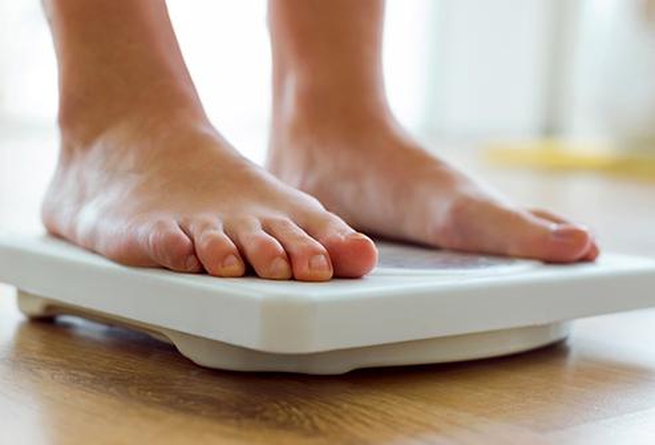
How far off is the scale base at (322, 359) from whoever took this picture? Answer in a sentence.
The camera is 1000 mm from the scale base at (322, 359).

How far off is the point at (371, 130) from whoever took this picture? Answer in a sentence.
The camera is 1232 mm from the point at (371, 130).

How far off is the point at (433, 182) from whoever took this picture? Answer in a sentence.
The camera is 1191 mm from the point at (433, 182).

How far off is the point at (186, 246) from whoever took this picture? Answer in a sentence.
The camera is 1004 mm from the point at (186, 246).

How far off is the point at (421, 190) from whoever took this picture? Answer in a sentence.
The camera is 1190 mm from the point at (421, 190).

